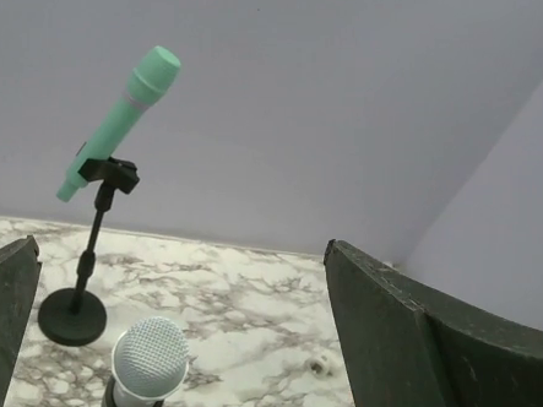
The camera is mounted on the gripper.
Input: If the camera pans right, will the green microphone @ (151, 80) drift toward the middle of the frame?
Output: No
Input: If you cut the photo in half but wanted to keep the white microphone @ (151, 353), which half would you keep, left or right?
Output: Left
